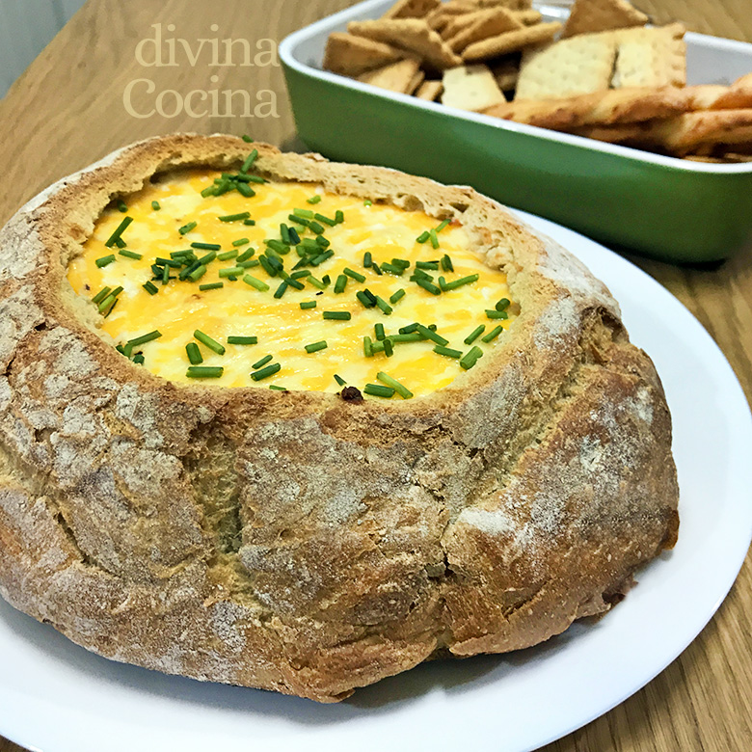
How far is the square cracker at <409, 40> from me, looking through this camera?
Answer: I'd say 57.8 centimetres.
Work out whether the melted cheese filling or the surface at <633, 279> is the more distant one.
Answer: Looks like the surface at <633, 279>.
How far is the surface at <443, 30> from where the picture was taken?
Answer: The depth is 59.5 centimetres.
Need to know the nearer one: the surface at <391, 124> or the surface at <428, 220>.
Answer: The surface at <428, 220> is the nearer one.
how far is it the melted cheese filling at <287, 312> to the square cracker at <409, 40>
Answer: I'd say 22.4 centimetres.
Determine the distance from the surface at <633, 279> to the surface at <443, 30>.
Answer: Roughly 18.2 centimetres in a straight line.
